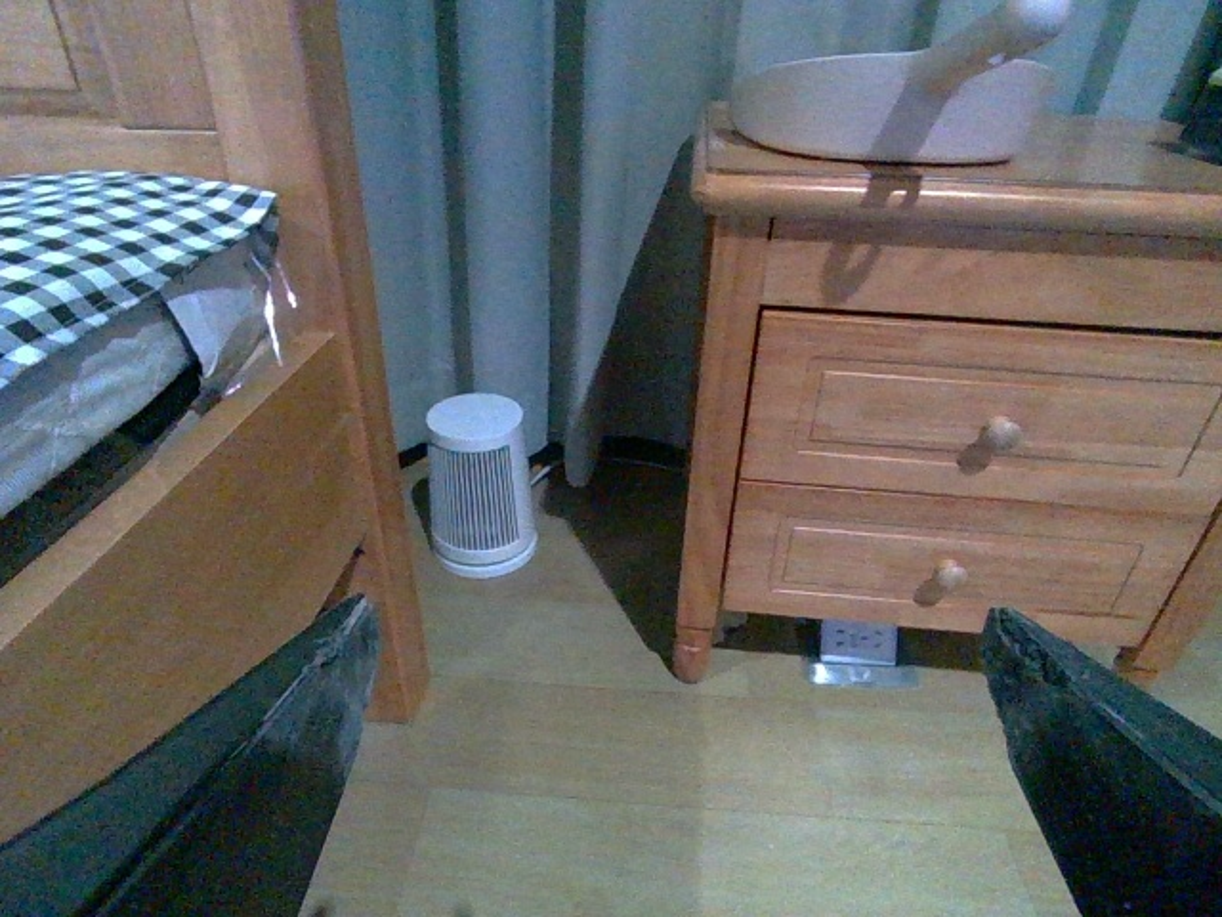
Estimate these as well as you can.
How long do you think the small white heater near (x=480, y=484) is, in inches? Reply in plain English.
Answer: Judging from the image, the small white heater near (x=480, y=484) is about 8.6 inches long.
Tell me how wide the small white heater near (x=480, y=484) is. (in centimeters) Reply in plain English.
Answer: From the image, the width of the small white heater near (x=480, y=484) is estimated at 11.3 centimeters.
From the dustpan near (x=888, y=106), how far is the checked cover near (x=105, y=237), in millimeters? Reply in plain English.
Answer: A straight line from the dustpan near (x=888, y=106) to the checked cover near (x=105, y=237) would be 465 millimeters long.
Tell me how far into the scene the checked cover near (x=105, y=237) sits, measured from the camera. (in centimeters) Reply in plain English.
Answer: Relative to the camera, the checked cover near (x=105, y=237) sits at a depth of 34.6 centimeters.
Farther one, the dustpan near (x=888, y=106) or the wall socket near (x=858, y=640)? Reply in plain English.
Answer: Out of the dustpan near (x=888, y=106) and the wall socket near (x=858, y=640), the one further from the camera is the wall socket.
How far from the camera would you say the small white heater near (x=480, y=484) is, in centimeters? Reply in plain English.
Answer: The small white heater near (x=480, y=484) lies at roughly 84.6 centimeters from the camera.
